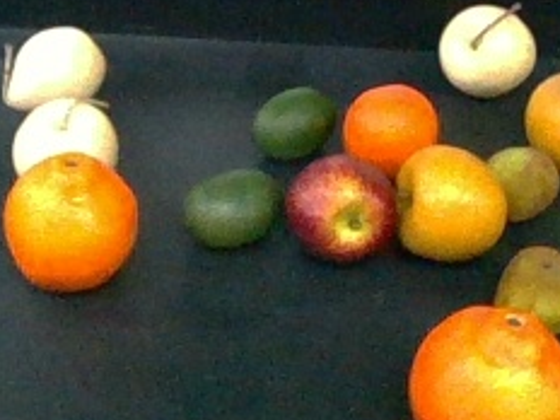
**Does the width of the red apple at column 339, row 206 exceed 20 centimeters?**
no

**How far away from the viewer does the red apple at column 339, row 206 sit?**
713 millimeters

